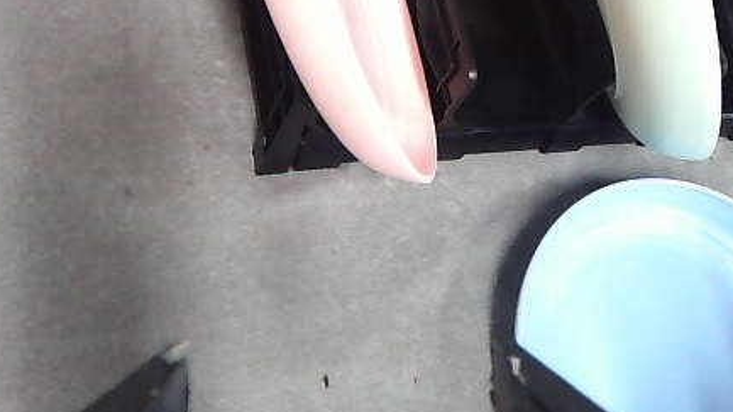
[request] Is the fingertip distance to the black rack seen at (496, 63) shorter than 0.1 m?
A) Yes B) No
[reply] B
